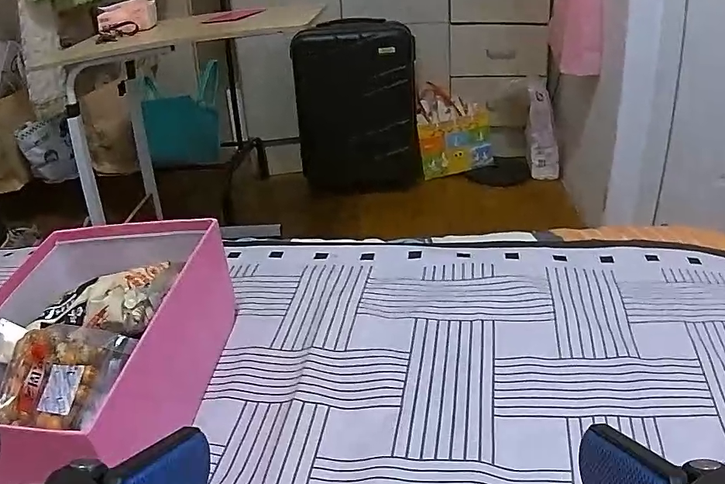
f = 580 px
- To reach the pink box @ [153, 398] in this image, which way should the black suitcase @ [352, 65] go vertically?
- Down
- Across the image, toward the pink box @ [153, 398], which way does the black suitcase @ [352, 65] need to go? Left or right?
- Left
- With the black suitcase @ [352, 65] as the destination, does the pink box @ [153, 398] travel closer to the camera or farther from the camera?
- Farther
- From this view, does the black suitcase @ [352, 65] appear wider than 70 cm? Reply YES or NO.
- NO
